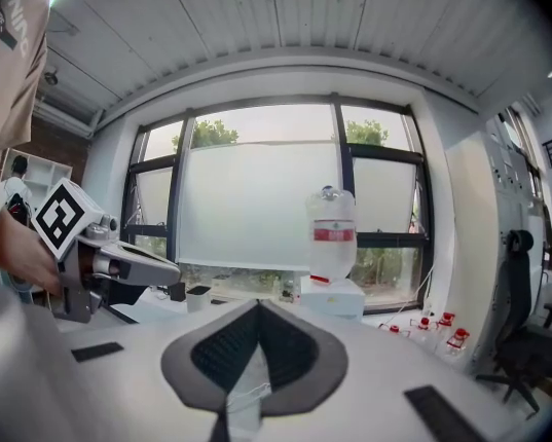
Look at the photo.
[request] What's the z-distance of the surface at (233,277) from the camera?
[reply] 1.43 metres
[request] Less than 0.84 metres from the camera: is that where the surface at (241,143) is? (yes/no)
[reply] no
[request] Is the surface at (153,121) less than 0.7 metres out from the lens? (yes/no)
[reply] no
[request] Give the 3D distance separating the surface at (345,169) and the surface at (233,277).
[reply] 1.45 metres
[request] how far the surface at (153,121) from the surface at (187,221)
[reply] 1.66 metres
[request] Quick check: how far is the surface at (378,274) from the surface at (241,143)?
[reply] 1.94 metres
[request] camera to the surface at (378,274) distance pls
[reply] 1.39 metres
